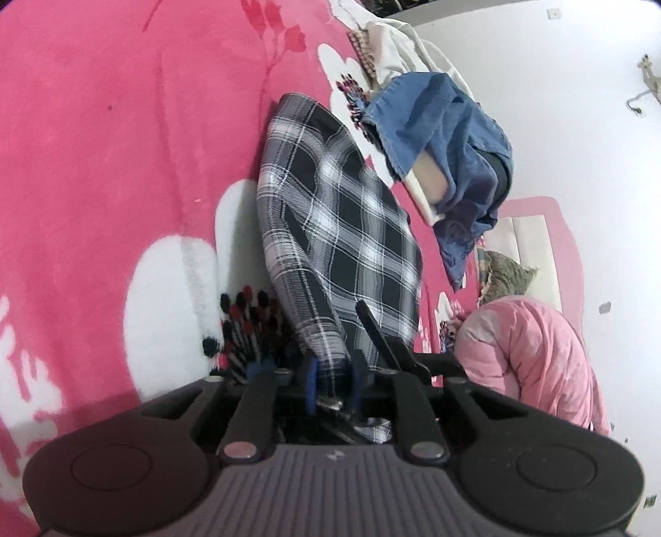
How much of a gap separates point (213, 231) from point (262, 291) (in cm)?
5.2

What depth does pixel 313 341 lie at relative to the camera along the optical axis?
14.0 centimetres

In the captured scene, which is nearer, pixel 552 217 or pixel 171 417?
pixel 171 417

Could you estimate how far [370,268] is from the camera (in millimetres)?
278

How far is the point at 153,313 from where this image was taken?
0.137m

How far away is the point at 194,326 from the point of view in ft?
0.515

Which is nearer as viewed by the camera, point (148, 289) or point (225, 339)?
point (148, 289)

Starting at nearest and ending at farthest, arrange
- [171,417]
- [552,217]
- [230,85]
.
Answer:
[171,417], [230,85], [552,217]

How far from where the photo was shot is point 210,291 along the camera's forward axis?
0.558 ft

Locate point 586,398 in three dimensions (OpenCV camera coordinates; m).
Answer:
(0.564, 0.278, 0.482)

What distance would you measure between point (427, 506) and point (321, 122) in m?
0.267

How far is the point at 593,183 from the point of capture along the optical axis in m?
1.258

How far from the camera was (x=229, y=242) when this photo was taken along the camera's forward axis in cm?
18.9

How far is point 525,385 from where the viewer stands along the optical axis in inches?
21.98

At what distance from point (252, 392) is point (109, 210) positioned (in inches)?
4.37

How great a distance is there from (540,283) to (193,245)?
5.229ft

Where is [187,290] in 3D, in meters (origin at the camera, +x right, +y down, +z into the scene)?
(-0.077, 0.011, 0.157)

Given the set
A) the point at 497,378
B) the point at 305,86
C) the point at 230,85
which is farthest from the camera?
the point at 497,378

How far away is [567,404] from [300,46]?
0.786m

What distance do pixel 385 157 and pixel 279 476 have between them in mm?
472

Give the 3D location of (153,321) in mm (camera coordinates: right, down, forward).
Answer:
(-87, 25, 137)

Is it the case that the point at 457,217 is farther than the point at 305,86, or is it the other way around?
the point at 457,217

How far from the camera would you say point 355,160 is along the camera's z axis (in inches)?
11.70
